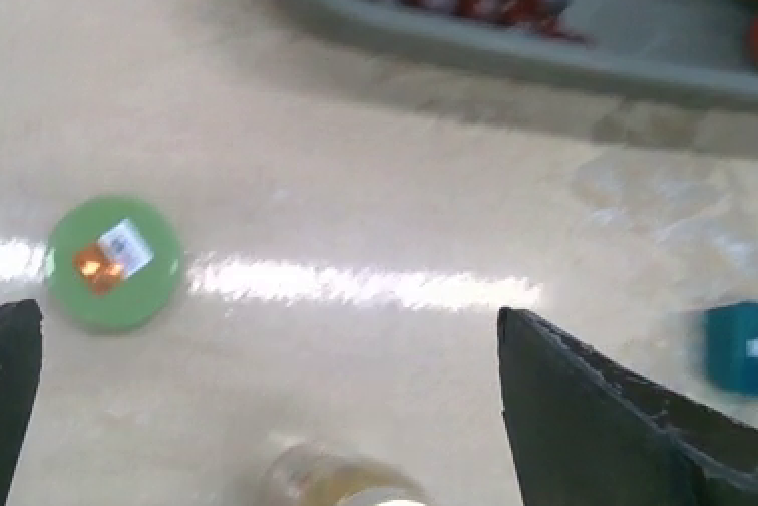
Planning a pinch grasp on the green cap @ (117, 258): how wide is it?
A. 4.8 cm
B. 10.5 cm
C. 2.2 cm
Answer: A
